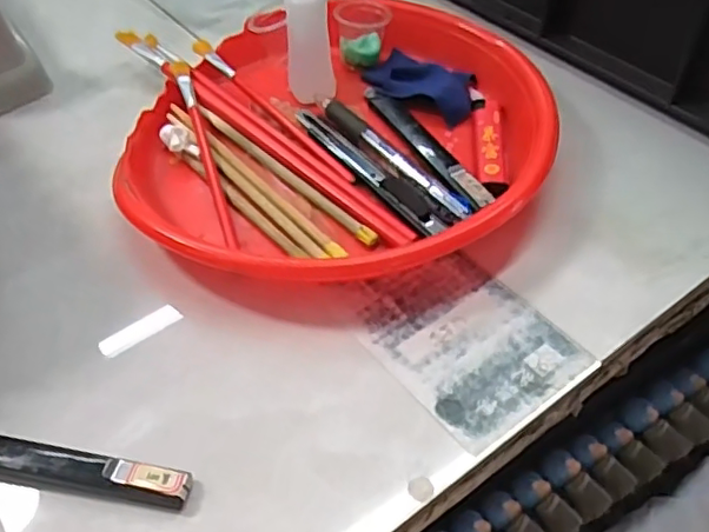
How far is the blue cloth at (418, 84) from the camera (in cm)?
44.0
